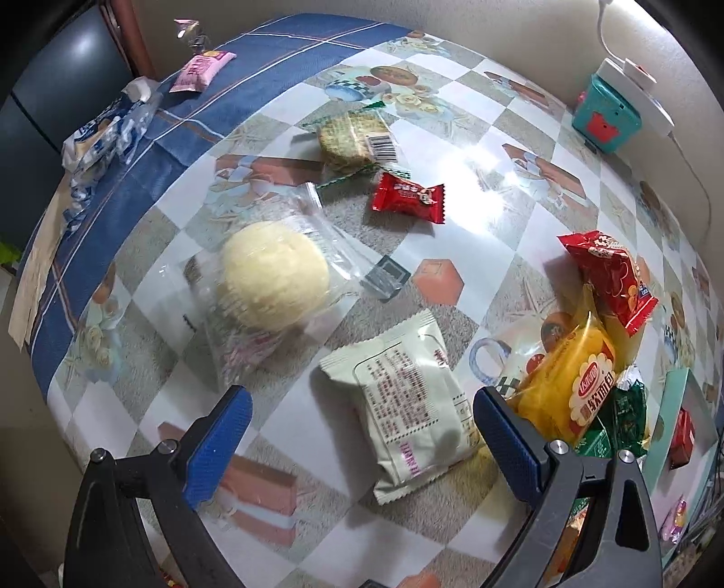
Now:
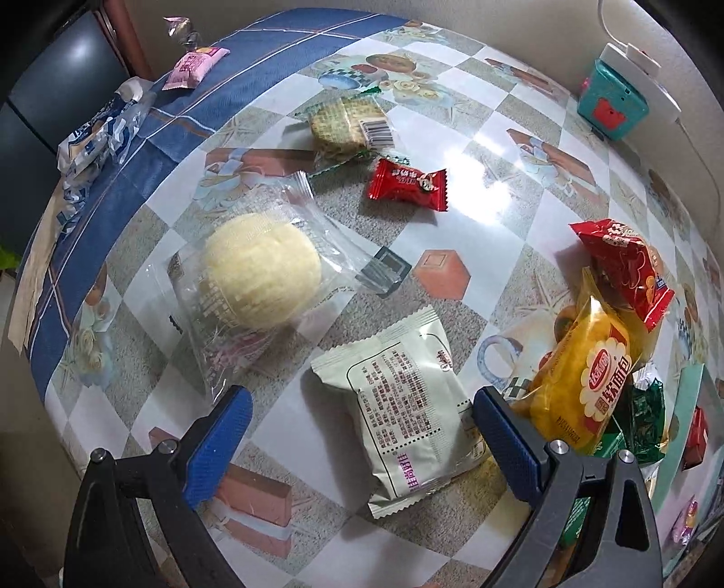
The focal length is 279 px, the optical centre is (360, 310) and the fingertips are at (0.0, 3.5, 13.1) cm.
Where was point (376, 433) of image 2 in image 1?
[381, 423]
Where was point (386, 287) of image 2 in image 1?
[389, 293]
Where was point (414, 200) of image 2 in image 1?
[415, 212]
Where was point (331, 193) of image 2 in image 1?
[337, 203]
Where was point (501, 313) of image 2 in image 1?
[492, 318]
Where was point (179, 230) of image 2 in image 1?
[191, 233]
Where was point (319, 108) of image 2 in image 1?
[327, 121]
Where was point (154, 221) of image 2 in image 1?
[164, 223]
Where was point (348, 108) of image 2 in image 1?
[354, 122]
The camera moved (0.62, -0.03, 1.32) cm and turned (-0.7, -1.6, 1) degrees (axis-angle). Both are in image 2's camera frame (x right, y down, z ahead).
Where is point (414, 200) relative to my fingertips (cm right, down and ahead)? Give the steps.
Match in image 1: (415, 212)
Lens distortion: small
Without the rotation = (415, 212) rotated by (0.7, 1.6, -1) degrees = (422, 207)
Parallax in x = 422 - 414 = 8 px, too small to triangulate
Depth by eye ≈ 14.8 cm
Right of the camera ≈ 3.1 cm
Down from the camera ≈ -6.3 cm
Offset = (right, down, depth) - fingertips = (3.1, -6.3, 14.8) - (0.0, 3.5, 13.1) = (3.1, -9.8, 1.7) cm
If I closed now, would that point be between the fingertips? no
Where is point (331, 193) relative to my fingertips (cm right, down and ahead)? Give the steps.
Match in image 1: (337, 203)
Lens distortion: small
Without the rotation = (337, 203) rotated by (0.7, 1.6, -1) degrees = (343, 200)
Parallax in x = 343 - 331 = 12 px
Pixels from centre = 343 - 360 = -17 px
Depth = (focal length * move right - pixels from centre * move ahead) / parallax = (279 * 0.62 - (-17) * 1.32) / 12 = (172.98 - (-22.44)) / 12 = 195.42 / 12 = 16.3 cm
Right of the camera ≈ -1.8 cm
Down from the camera ≈ -7.3 cm
Offset = (right, down, depth) - fingertips = (-1.8, -7.3, 16.3) - (0.0, 3.5, 13.1) = (-1.8, -10.8, 3.2) cm
If I closed now, would that point be between the fingertips? no
